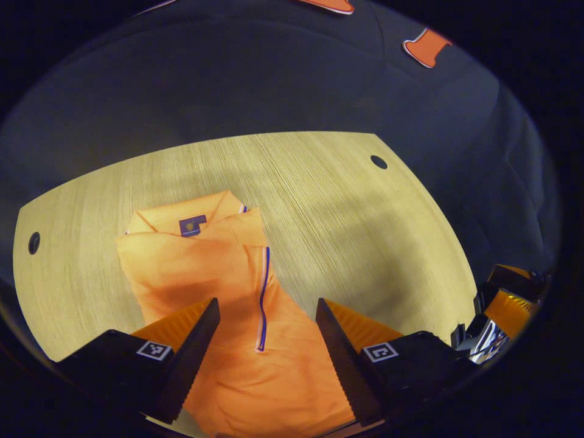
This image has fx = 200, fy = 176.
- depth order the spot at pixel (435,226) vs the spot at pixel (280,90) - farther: The spot at pixel (435,226).
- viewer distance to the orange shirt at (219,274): 0.23 meters.
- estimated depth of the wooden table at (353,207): 0.37 meters.
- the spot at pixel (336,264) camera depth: 0.29 meters.
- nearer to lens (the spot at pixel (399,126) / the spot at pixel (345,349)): The spot at pixel (345,349).
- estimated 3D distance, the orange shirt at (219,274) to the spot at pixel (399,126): 0.73 meters.
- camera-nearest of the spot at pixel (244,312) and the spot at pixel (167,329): The spot at pixel (167,329).
